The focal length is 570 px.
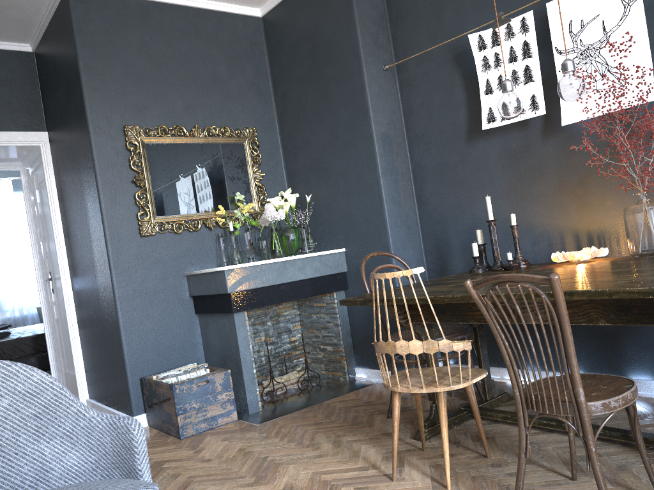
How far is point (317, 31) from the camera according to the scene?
13.5 feet

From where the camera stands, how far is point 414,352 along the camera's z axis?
2214mm

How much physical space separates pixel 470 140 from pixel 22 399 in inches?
111

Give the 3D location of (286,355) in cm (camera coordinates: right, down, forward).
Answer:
(-32, 79, 445)

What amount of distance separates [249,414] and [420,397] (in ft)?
4.90

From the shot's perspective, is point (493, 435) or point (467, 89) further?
point (467, 89)

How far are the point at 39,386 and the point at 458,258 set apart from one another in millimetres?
2699

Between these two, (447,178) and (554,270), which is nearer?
(554,270)

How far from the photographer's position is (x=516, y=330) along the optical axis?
344 centimetres

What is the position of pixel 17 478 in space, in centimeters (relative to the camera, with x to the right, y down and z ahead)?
(-88, 64, 161)

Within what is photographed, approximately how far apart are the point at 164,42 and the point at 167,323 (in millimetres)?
2033

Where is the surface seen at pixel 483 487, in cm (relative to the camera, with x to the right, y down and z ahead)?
(59, 88, 212)

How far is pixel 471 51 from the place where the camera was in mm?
3445

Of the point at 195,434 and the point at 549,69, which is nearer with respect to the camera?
the point at 549,69

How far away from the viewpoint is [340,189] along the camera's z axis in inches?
162

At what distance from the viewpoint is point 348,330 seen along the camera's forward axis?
13.7ft

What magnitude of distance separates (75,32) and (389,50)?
211 cm

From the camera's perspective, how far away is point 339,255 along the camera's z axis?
4.14 metres

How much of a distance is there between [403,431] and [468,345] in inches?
34.1

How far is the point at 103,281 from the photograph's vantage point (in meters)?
3.89

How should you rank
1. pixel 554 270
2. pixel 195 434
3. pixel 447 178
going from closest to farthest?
1. pixel 554 270
2. pixel 195 434
3. pixel 447 178

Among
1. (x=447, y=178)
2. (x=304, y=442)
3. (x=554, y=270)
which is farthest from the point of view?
(x=447, y=178)

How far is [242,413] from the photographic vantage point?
3.69 m
